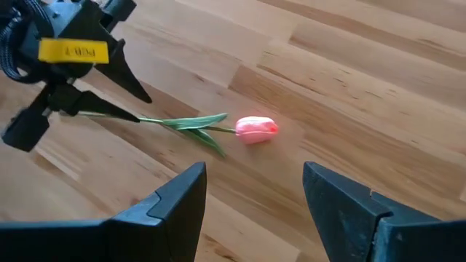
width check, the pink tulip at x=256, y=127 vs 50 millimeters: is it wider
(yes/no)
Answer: no
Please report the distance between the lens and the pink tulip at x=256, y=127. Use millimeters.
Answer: 275
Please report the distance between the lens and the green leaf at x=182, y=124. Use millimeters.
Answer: 317
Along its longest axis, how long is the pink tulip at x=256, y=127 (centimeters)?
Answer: 5.0
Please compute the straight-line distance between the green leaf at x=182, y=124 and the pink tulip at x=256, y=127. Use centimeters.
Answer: 10.5
